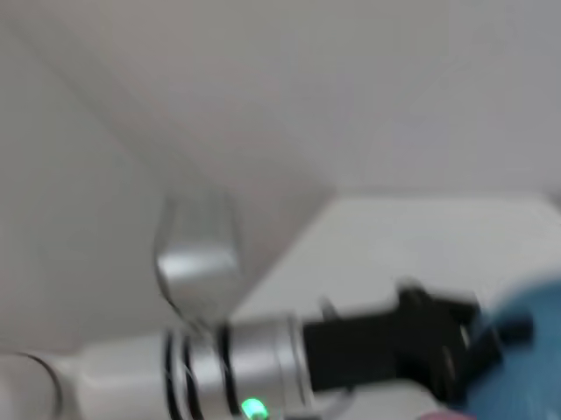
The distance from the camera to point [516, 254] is 53.5 cm.
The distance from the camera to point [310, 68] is 64.3 cm.
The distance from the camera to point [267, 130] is 81.1 cm.
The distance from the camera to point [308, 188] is 87.3 cm.
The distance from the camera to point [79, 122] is 108.2 cm.
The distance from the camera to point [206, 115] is 88.6 cm.
